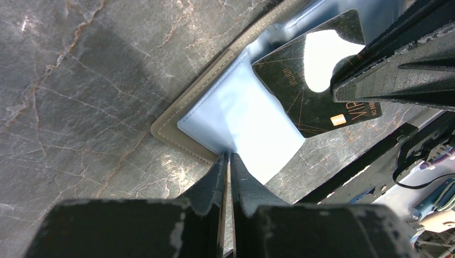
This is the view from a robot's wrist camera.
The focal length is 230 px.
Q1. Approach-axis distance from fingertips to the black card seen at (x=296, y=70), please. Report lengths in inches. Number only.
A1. 0.9

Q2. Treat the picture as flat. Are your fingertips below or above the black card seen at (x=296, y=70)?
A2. below

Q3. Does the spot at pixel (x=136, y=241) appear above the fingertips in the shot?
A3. no

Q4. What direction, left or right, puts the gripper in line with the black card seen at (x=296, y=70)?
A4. right

